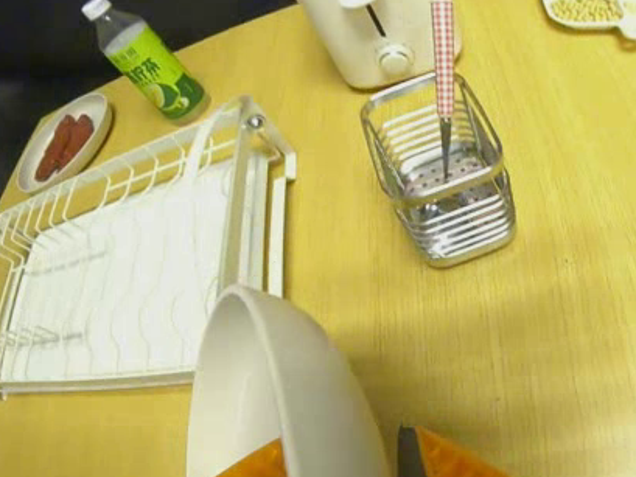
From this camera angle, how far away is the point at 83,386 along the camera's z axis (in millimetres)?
416

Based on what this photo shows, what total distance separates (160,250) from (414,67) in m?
0.30

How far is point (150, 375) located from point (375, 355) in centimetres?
17.3

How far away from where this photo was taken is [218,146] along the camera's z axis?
0.49 metres

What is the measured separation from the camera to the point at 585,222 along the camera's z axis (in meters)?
0.31

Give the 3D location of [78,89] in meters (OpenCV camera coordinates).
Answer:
(-0.465, -0.323, 0.864)

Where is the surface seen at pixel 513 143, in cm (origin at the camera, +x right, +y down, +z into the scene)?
(15.1, -8.5, 37.0)

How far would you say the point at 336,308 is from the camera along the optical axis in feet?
1.18

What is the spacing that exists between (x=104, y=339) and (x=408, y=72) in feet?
1.30

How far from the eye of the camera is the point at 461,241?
1.046 feet

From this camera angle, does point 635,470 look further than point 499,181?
No

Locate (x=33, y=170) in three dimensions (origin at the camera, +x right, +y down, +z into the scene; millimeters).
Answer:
(-456, -122, 717)

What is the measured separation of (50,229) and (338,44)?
0.44m

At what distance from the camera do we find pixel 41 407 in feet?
1.48

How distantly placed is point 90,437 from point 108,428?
0.086ft

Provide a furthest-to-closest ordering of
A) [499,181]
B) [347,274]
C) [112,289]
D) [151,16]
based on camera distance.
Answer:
[151,16] > [112,289] > [347,274] > [499,181]

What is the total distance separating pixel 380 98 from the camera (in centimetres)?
32.0

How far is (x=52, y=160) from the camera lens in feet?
2.27

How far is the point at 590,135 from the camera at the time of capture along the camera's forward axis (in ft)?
1.12

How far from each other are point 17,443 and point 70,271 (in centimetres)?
23.3

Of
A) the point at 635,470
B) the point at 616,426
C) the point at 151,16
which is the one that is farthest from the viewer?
the point at 151,16

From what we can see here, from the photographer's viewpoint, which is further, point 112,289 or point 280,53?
point 280,53

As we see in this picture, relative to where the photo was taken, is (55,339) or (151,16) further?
(151,16)
